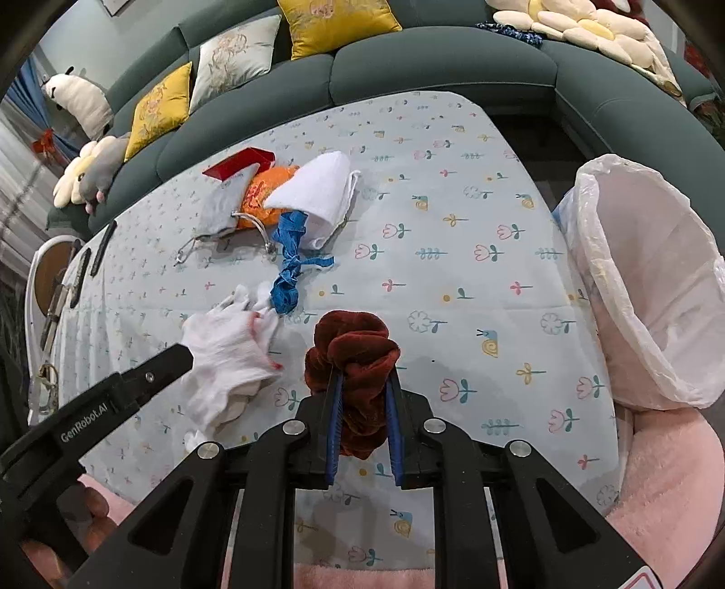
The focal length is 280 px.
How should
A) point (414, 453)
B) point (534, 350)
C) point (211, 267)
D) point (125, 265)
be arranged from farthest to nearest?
point (125, 265), point (211, 267), point (534, 350), point (414, 453)

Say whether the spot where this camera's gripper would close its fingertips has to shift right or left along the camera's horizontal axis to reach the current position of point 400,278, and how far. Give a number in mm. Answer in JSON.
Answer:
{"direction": "right", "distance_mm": 27}

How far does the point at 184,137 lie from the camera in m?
0.726

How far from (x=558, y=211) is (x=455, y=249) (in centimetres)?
13.4

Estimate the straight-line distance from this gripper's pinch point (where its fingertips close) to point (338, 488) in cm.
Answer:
9.4

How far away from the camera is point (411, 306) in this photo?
20.3 cm

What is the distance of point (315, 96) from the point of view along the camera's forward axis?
0.628 metres

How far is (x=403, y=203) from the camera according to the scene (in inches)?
9.62

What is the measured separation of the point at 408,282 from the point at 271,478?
17.5 cm

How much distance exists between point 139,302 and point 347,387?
36.7 cm

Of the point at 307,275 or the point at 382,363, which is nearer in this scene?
the point at 382,363

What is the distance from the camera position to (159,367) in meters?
0.120

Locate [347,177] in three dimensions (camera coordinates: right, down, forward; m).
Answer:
(-0.016, -0.122, 0.250)

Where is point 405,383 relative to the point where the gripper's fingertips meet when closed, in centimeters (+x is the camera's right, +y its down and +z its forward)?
(2.7, 1.6, 5.2)

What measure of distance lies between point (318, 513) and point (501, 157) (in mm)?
356

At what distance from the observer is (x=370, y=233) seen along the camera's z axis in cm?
23.9

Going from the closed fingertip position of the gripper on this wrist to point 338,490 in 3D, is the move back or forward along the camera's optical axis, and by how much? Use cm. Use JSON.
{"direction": "forward", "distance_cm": 3.0}

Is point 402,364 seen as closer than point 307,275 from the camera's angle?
Yes

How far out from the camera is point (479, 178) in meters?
0.235

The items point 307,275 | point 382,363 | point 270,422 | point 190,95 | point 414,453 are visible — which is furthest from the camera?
point 190,95

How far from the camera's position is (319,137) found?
1.095 feet

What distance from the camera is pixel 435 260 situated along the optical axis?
213mm

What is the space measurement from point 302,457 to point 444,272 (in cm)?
17.2

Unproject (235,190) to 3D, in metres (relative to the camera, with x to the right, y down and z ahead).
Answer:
(-0.140, -0.125, 0.267)

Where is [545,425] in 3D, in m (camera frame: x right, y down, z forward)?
(0.118, 0.078, 0.143)

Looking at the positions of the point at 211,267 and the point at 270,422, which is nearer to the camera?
the point at 270,422

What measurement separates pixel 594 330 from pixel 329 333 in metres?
0.183
